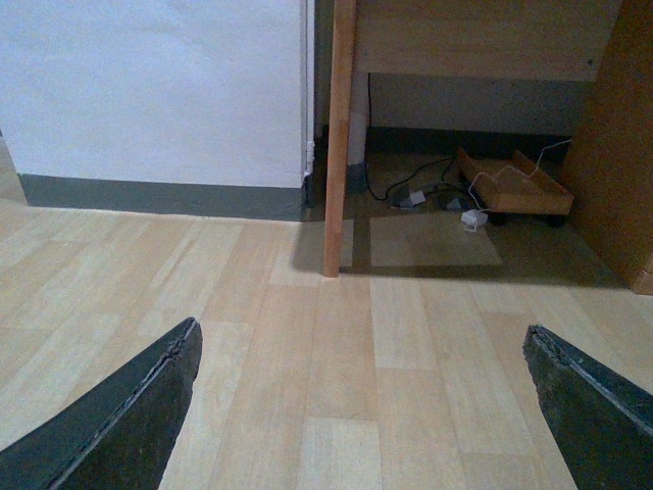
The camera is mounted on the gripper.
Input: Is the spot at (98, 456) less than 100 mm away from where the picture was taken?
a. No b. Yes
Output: b. Yes
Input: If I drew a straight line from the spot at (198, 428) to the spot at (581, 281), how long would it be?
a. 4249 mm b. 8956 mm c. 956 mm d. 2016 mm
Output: c. 956 mm
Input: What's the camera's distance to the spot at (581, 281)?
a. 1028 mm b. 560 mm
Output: a. 1028 mm
